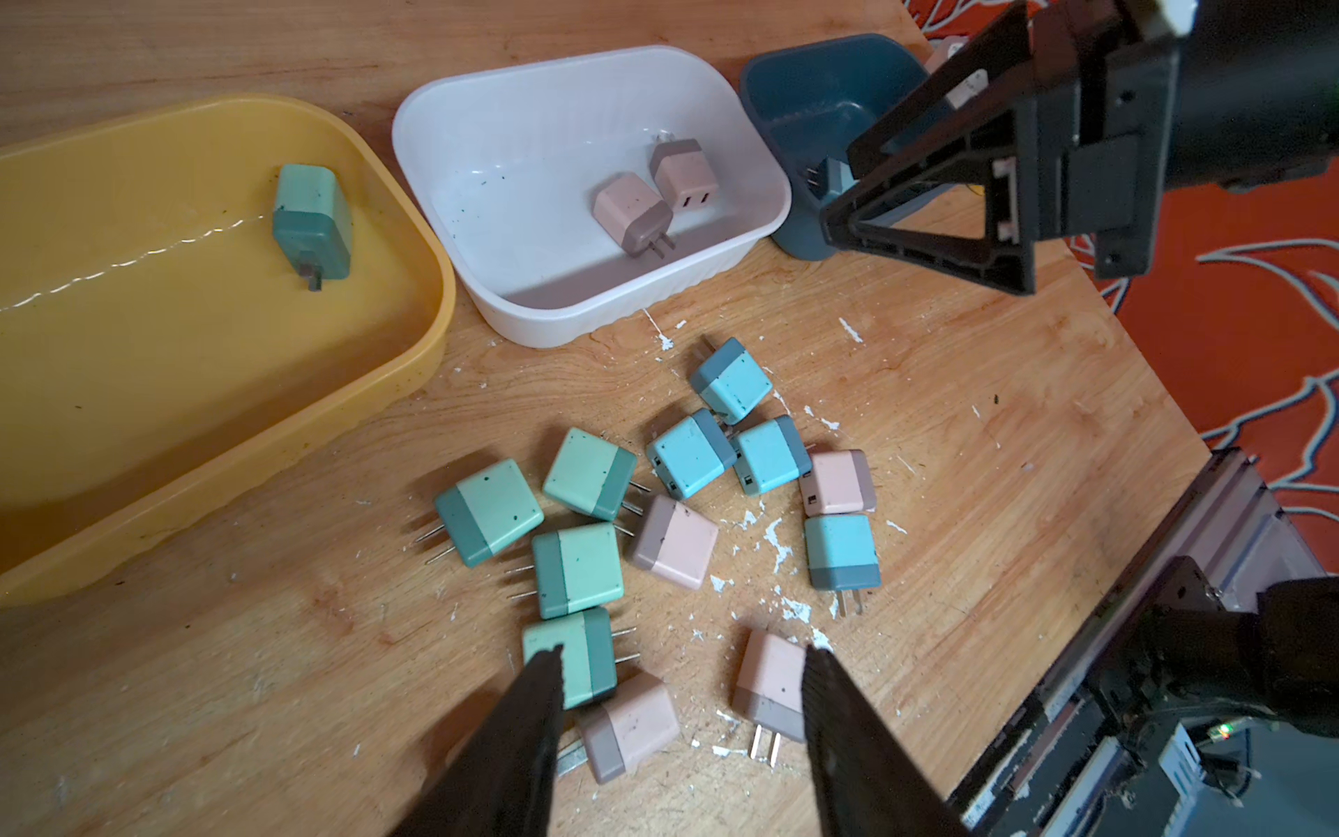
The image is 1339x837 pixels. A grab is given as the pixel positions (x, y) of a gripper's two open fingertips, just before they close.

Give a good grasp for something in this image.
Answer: [[581, 208], [688, 243]]

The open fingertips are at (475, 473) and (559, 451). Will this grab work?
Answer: No

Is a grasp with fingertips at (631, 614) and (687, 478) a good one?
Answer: No

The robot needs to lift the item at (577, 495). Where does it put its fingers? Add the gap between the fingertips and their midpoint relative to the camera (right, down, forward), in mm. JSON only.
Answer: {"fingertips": [[517, 601], [626, 616]], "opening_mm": 63, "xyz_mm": [-59, 109, 268]}

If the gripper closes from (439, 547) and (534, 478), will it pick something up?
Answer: Yes

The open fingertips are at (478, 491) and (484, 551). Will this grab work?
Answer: No

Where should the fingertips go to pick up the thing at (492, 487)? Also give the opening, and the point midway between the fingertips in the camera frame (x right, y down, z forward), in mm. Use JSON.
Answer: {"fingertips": [[470, 464], [517, 566]], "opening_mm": 62, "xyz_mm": [-106, 59, 270]}

